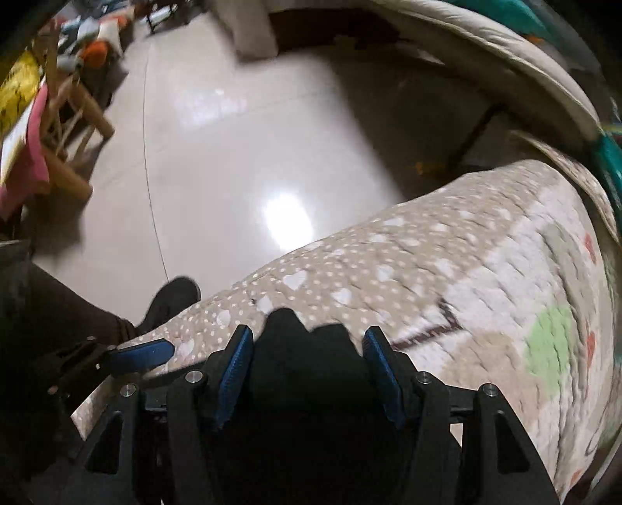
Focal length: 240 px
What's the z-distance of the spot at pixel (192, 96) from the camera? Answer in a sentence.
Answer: The camera sees the spot at pixel (192, 96) at a depth of 57.0 centimeters.
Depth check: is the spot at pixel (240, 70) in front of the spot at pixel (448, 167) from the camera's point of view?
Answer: no
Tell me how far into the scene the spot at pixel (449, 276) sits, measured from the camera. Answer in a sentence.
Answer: The depth at the spot at pixel (449, 276) is 13.5 centimeters.
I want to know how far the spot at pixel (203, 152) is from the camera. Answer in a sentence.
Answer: Seen from the camera, the spot at pixel (203, 152) lies at a depth of 52.8 centimeters.
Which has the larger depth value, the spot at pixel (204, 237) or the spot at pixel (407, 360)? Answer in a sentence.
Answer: Between the spot at pixel (204, 237) and the spot at pixel (407, 360), the one lying at greater depth is the spot at pixel (204, 237).
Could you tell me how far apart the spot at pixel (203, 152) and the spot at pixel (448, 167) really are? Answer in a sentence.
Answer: distance from the spot at pixel (203, 152) to the spot at pixel (448, 167) is roughly 60.8 centimeters
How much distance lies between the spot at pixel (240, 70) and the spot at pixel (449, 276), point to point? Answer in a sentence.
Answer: As the crow flies, the spot at pixel (240, 70) to the spot at pixel (449, 276) is 90.0 centimeters.
